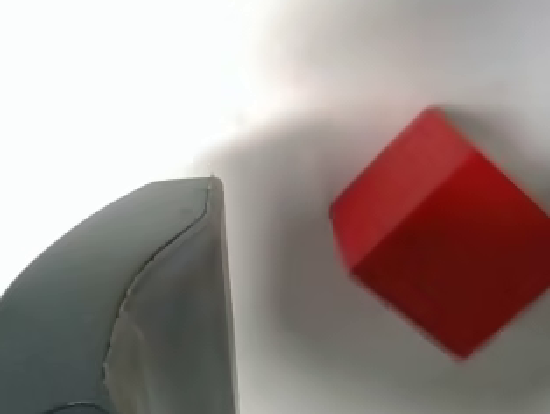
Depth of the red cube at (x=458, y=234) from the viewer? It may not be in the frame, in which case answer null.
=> 159 mm
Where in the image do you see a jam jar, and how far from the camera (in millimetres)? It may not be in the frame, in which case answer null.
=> null
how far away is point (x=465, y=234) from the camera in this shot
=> 159 mm
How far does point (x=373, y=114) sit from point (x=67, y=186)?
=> 86 mm
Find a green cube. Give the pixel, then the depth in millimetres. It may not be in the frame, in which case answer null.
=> null
